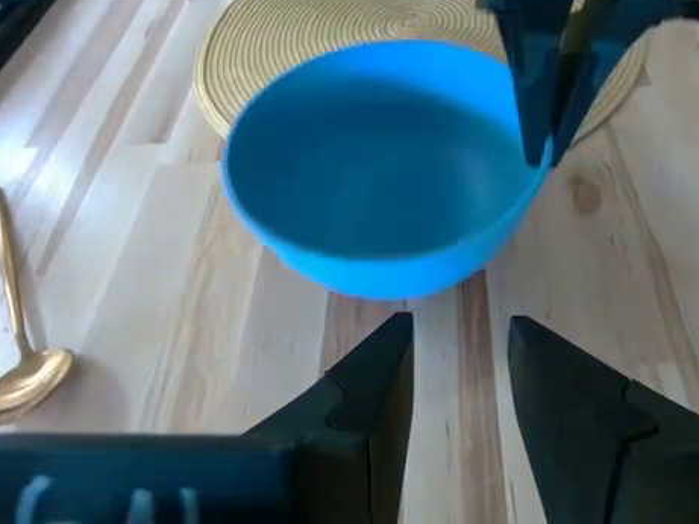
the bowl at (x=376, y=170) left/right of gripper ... Left
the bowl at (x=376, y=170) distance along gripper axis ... 18.4 cm
